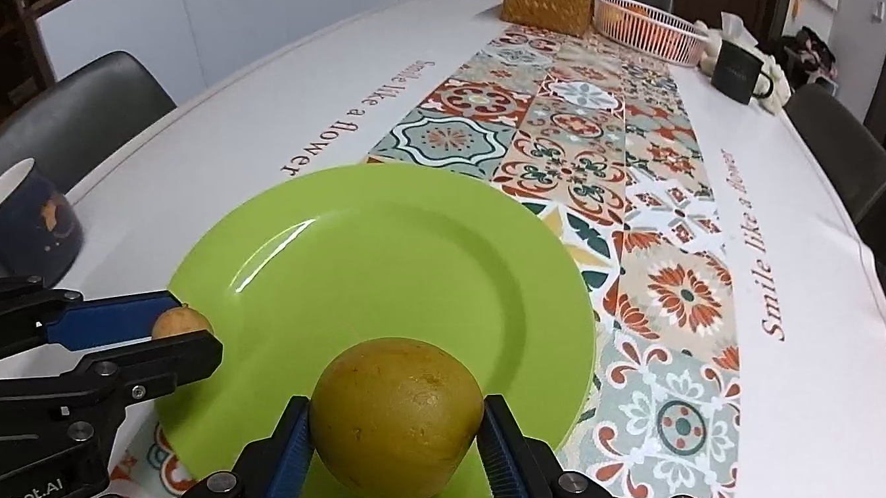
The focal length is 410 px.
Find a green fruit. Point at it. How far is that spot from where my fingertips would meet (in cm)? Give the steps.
Where the fingertips would meet: pixel (400, 407), depth ≈ 12.9 cm
Green fruit: pixel (396, 411), depth ≈ 8.9 cm
Ahead = object depth − fingertip depth = 8.9 − 12.9 = -4.0 cm
Right of the fingertips ≈ -0.1 cm
Down from the fingertips ≈ -1.1 cm
Total distance = √(ahead² + right² + down²) = √((-4.0)² + (-0.1)² + (-1.1)²) = 4.1 cm
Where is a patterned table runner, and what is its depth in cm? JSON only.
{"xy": [582, 129], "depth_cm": 32.5}
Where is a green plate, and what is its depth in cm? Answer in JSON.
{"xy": [341, 257], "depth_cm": 22.3}
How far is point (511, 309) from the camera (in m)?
0.193
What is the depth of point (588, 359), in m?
0.160
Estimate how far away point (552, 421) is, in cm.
14.6
